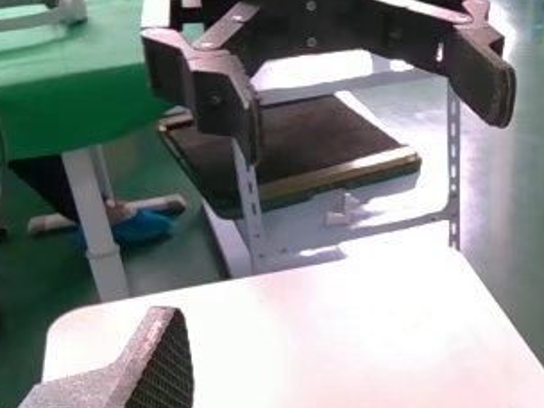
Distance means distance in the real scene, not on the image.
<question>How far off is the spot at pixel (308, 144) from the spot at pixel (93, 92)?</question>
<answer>Somewhere around 0.63 metres.</answer>
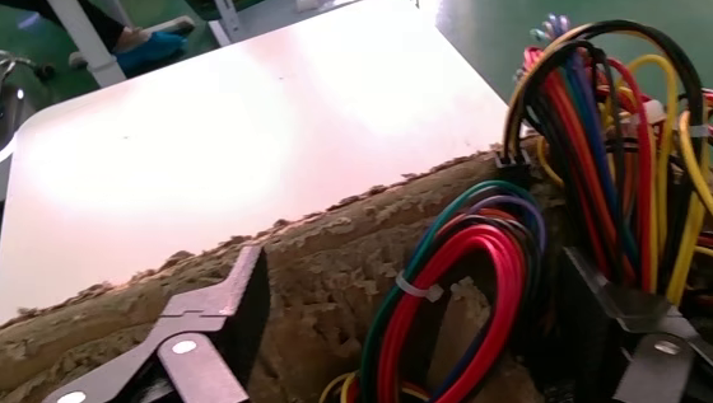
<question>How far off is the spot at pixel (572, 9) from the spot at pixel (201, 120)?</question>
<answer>Somewhere around 1.35 metres.</answer>
